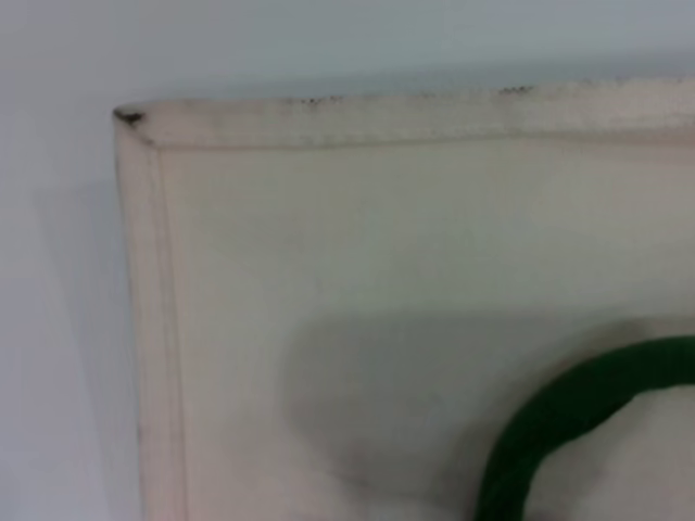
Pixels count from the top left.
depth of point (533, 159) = 21.6 cm
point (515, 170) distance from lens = 21.7 cm
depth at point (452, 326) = 22.4 cm
